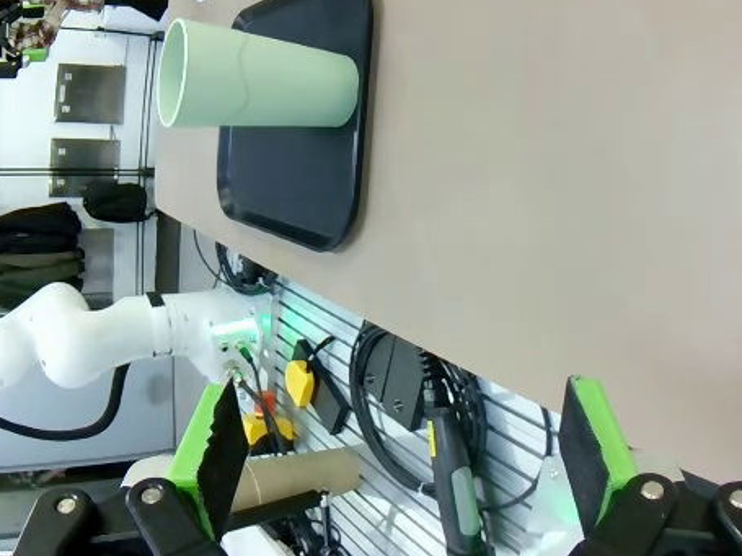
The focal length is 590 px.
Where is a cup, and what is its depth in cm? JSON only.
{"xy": [224, 77], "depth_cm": 42.1}
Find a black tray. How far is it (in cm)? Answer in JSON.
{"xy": [289, 180], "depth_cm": 61.4}
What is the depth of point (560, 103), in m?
0.335
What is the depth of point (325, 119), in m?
0.504
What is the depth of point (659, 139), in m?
0.282
